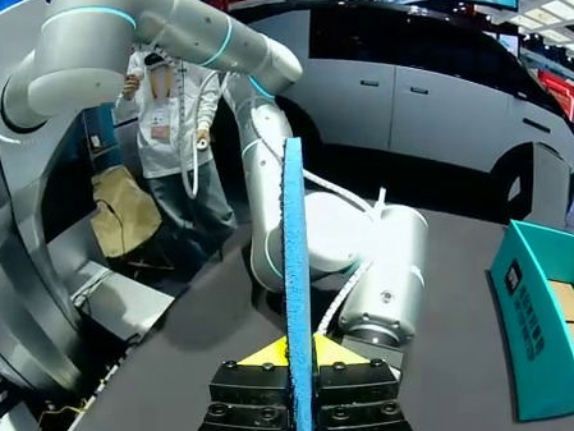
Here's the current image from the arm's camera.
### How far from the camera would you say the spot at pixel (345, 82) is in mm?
approximately 2152 millimeters

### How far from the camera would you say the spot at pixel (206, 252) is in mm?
approximately 1557 millimeters

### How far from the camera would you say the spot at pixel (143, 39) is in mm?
approximately 250 millimeters

